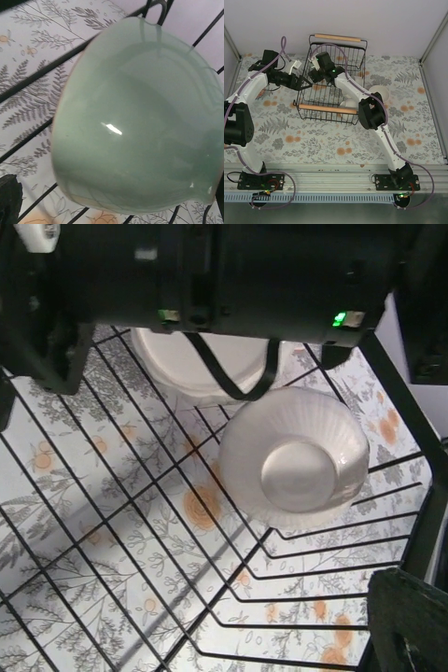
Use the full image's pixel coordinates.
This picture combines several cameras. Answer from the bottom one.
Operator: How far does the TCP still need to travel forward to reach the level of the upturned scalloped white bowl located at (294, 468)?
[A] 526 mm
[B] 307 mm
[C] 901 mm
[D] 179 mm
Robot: D
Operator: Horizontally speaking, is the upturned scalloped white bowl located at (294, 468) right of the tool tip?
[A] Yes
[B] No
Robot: A
